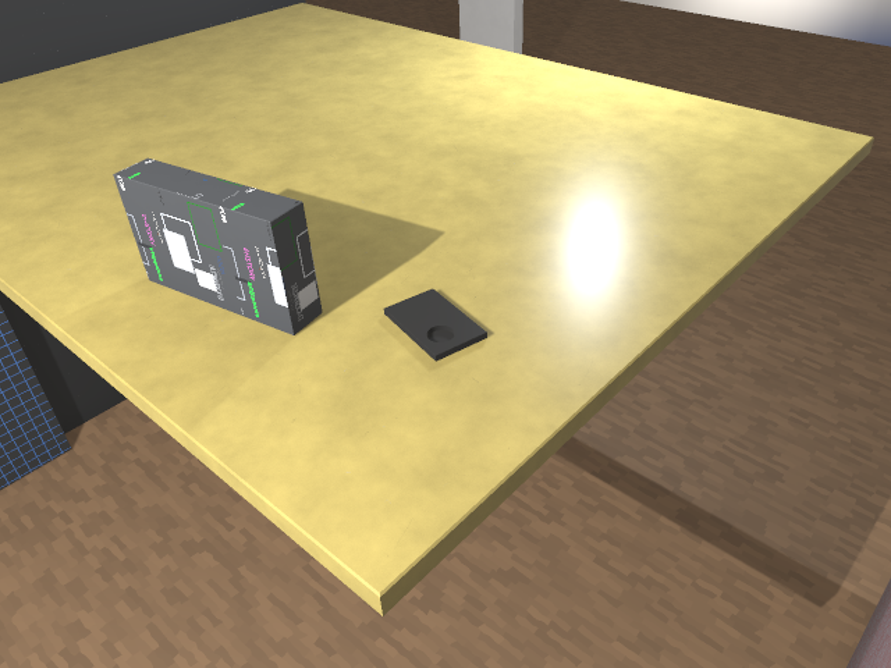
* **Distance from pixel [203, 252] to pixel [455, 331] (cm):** 29.8
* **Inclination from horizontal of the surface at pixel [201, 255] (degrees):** 90
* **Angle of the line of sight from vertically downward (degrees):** 53
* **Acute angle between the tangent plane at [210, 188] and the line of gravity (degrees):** 90
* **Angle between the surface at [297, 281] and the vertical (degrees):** 0
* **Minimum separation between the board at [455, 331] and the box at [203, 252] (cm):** 7.3
